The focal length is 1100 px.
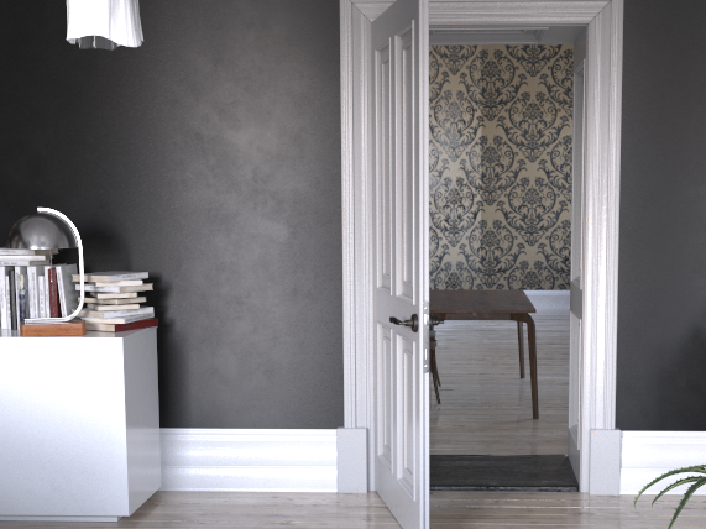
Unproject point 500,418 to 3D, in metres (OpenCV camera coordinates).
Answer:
(1.02, 1.07, 7.52)

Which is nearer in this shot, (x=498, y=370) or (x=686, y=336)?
(x=686, y=336)

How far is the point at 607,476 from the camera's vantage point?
548cm

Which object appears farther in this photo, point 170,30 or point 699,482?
point 170,30

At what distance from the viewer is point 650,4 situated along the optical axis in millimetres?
5385

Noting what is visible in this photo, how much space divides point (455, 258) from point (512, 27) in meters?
8.88

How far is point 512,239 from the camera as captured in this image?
14483 millimetres

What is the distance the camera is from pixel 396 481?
5.09 meters

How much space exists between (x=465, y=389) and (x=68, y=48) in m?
4.33

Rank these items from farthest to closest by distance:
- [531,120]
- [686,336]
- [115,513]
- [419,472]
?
[531,120], [686,336], [115,513], [419,472]

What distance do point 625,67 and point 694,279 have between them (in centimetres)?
111

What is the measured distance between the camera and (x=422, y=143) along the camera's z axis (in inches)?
177

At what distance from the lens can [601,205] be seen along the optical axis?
17.9 ft

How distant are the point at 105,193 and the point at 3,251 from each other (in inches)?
23.2

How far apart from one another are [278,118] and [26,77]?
50.8 inches

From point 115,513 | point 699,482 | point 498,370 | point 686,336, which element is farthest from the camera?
point 498,370

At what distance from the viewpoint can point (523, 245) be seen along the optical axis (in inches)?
570

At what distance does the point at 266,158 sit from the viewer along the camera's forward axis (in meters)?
5.62

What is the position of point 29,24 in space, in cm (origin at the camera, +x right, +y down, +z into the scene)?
(-162, -120, 570)

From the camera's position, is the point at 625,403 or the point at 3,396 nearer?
the point at 3,396

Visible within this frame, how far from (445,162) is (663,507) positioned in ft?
30.5

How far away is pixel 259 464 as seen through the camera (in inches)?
224

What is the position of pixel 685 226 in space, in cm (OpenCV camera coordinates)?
(167, -19, 543)
